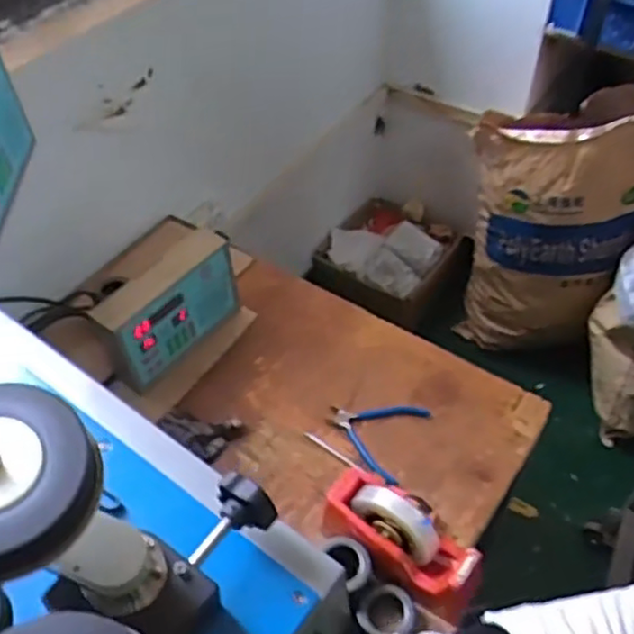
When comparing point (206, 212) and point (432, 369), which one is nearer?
point (432, 369)

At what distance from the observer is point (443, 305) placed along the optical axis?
197.8 centimetres

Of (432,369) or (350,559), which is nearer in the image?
(350,559)

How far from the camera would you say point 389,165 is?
1.888 m

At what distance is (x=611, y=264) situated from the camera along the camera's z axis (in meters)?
1.480

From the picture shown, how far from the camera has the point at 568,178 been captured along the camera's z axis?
4.603 feet

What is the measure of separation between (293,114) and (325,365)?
1115 millimetres

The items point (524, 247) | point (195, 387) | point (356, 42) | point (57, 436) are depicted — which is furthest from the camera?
point (356, 42)

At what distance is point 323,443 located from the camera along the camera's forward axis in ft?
3.174

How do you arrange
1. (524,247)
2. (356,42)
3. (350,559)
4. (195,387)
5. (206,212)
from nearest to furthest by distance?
1. (350,559)
2. (195,387)
3. (206,212)
4. (524,247)
5. (356,42)

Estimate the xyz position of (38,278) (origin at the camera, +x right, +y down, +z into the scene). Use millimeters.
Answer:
(-441, -60, 1084)

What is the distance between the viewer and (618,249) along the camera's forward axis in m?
1.444

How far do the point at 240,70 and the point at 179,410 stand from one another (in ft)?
4.246

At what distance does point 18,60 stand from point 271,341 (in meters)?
0.541

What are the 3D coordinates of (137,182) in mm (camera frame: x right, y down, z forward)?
(-313, -234, 1201)

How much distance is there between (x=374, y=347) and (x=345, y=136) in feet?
3.200

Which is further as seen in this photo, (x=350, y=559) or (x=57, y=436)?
(x=350, y=559)

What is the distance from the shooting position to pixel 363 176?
1.938 meters

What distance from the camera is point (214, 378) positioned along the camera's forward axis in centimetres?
104.9

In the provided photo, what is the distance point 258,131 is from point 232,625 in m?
1.650

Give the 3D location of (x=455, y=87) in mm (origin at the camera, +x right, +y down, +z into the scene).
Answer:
(330, -546, 1649)

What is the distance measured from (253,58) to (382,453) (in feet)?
4.539

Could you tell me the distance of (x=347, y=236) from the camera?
1888mm
